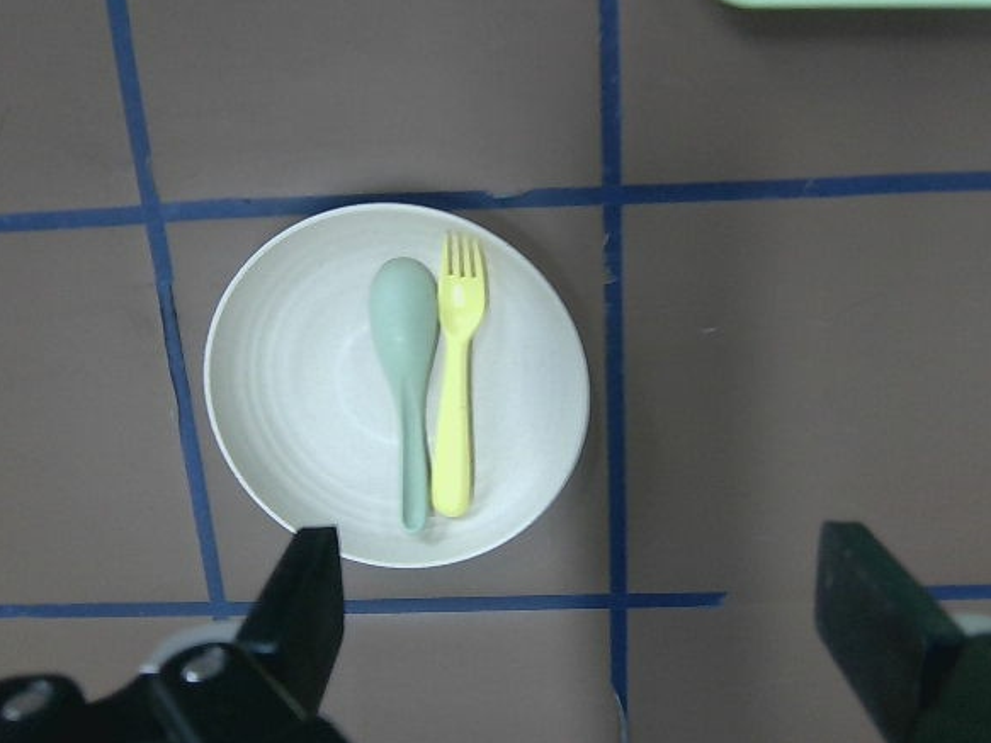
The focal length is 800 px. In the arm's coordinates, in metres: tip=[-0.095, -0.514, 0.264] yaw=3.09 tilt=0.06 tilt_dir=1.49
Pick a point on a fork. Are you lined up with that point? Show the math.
Fork: at (463, 284)
Where the gripper would land: (555, 298)
Error right in the picture ≈ -0.047 m
Error up in the picture ≈ 0.006 m
Picture right, in the arm's axes = (cos(yaw), sin(yaw)) = (cos(3.09), sin(3.09)) = (-0.999, 0.052)
Picture up, in the arm's axes = (-sin(yaw), cos(yaw)) = (-0.052, -0.999)
Move = error right × picture right + error up × picture up = -0.047 × (-0.999, 0.052) + 0.006 × (-0.052, -0.999) = (0.047, -0.008) m
New position = tip + move = (-0.095, -0.514) + (0.047, -0.008) = (-0.048, -0.522) m
Length of the move = √(0.047² + (-0.008)²) = 0.048 m
Lined up (within 0.02 m)? 0.048 ≥ 0.02, so no
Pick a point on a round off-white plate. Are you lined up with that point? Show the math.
Round off-white plate: at (296, 391)
Where the gripper would land: (555, 298)
Error right in the picture ≈ -0.142 m
Error up in the picture ≈ -0.054 m
Picture right, in the arm's axes = (cos(yaw), sin(yaw)) = (cos(3.09), sin(3.09)) = (-0.999, 0.052)
Picture up, in the arm's axes = (-sin(yaw), cos(yaw)) = (-0.052, -0.999)
Move = error right × picture right + error up × picture up = -0.142 × (-0.999, 0.052) + (-0.054) × (-0.052, -0.999) = (0.145, 0.047) m
New position = tip + move = (-0.095, -0.514) + (0.145, 0.047) = (0.050, -0.467) m
Length of the move = √(0.145² + 0.047²) = 0.152 m
Lined up (within 0.02 m)? 0.152 ≥ 0.02, so no
